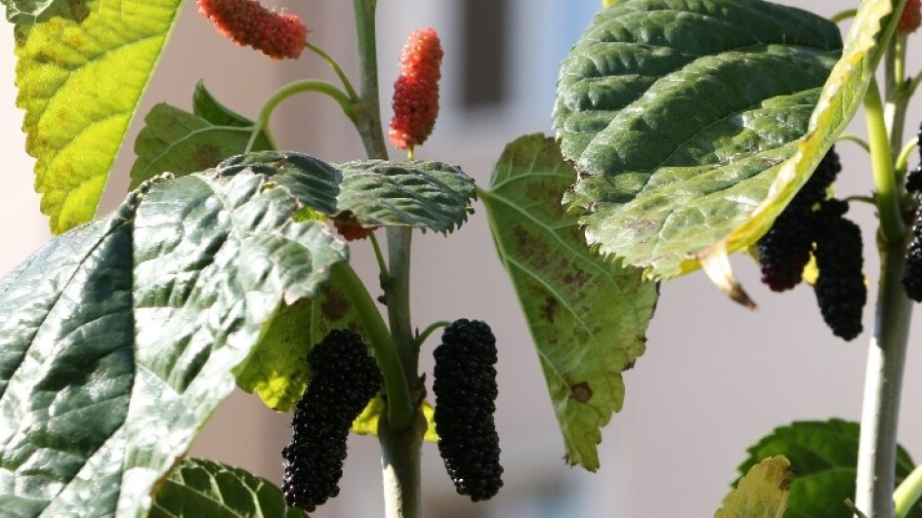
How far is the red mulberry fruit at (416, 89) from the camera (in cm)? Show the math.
Opposite edges: (424, 28), (410, 151)
Real size ≈ 2.3 cm
Size in the image = √((424 − 410)² + (151 − 28)²) = 124 px
Focal length ≈ 6590 px
Depth = focal length × real size / size in the image = 6590 × 2.3 / 124 = 122.2 cm
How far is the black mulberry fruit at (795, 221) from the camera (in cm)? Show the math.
Opposite edges: (832, 148), (772, 291)
Real size ≈ 2.9 cm
Size in the image = √((832 − 772)² + (291 − 148)²) = 155 px
Depth = focal length × real size / size in the image = 6590 × 2.9 / 155 = 123.3 cm
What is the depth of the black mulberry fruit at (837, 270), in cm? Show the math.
Opposite edges: (841, 200), (841, 339)
Real size ≈ 2.6 cm
Size in the image = 339 − 200 = 139 px
Depth = focal length × real size / size in the image = 6590 × 2.6 / 139 = 123.3 cm
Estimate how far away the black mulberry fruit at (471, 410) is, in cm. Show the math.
Opposite edges: (463, 318), (471, 501)
Real size ≈ 3.3 cm
Size in the image = √((471 − 463)² + (501 − 318)²) = 183 px
Depth = focal length × real size / size in the image = 6590 × 3.3 / 183 = 118.8 cm
